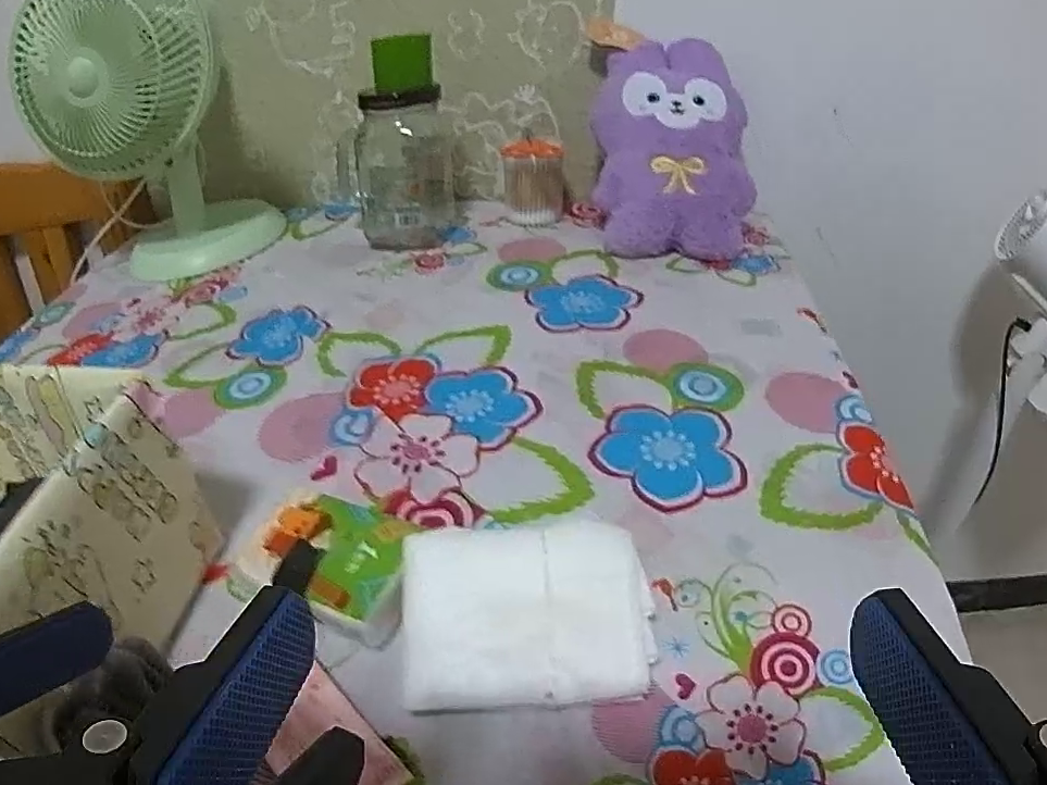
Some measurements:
**Question:** How much jaw opening does the white cloth near x=510, y=614 require?
**Answer:** 8.9cm

**Question:** camera to the green fan distance pls
**Answer:** 36.1cm

**Question:** i need the depth for the white cloth near x=510, y=614
**Answer:** 22.6cm

